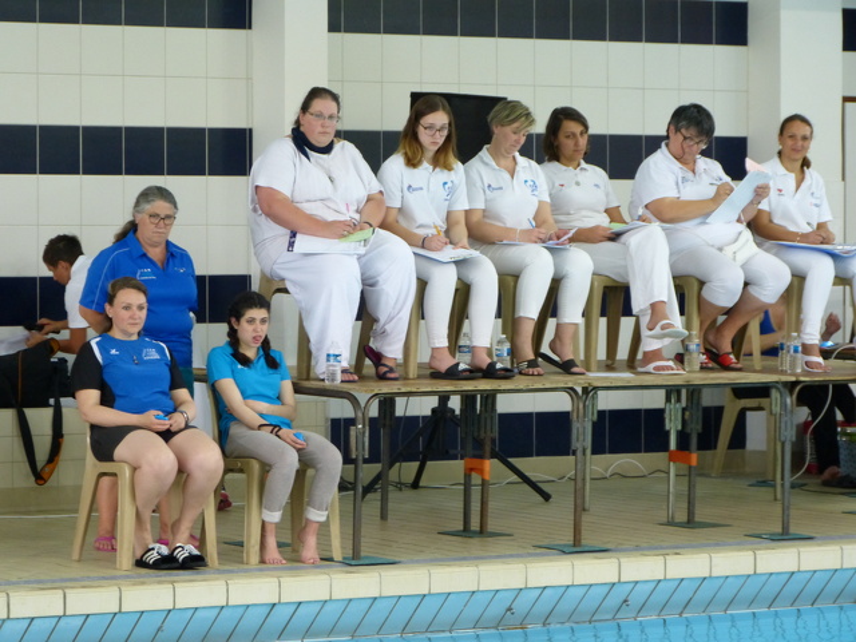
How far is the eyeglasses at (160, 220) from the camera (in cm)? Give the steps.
Edge pixels: (148, 218), (175, 220)
Actual span ≈ 12.3 cm
Apparent span = √((175 − 148)² + (220 − 218)²) = 27 px
Focal length ≈ 4120 px
Distance from the camera = focal length × actual span / apparent span = 4120 × 12.3 / 27 = 1876.9 cm
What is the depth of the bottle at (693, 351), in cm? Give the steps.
Edge pixels: (692, 331), (692, 371)
Actual span ≈ 19.4 cm
Apparent span = 371 − 331 = 40 px
Distance from the camera = focal length × actual span / apparent span = 4120 × 19.4 / 40 = 1998.2 cm
